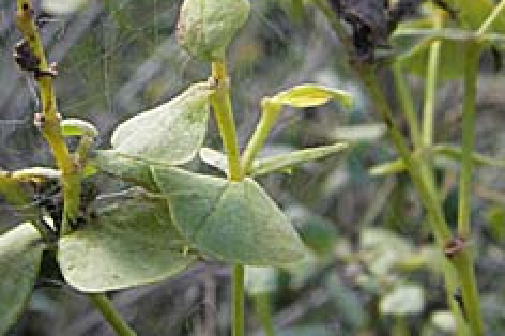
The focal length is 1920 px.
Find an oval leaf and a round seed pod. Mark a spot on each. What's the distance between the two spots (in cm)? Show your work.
Oval leaf: pixel (230, 219), depth ≈ 13.6 cm
Round seed pod: pixel (212, 20), depth ≈ 13.6 cm
Offset across the image ≈ 1.4 cm
Depth offset = 13.6 − 13.6 = 0.0 cm
Distance = √(offset across the image² + depth offset²) = √(1.4² + 0.0²) = 1.4 cm
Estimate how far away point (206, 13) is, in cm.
13.6
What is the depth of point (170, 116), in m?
0.140
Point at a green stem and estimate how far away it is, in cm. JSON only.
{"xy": [46, 88], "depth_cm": 14.0}
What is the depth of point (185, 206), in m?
0.136
